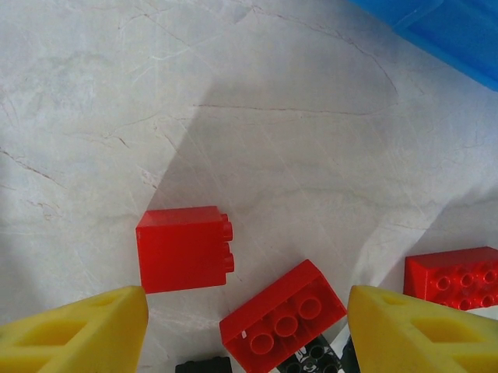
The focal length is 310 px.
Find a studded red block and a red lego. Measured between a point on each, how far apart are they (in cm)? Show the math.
Studded red block: at (457, 279), depth: about 18.0 cm
Red lego: at (291, 312), depth: about 16.5 cm
Gap across the image: about 10.2 cm
Depth gap = 18.0 - 16.5 = 1.5 cm
Distance = sqrt(gap across the image^2 + depth gap^2) = sqrt(10.2^2 + 1.5^2) = 10.3 cm
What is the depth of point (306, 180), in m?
0.17
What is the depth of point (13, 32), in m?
0.14
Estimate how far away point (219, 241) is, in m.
0.14
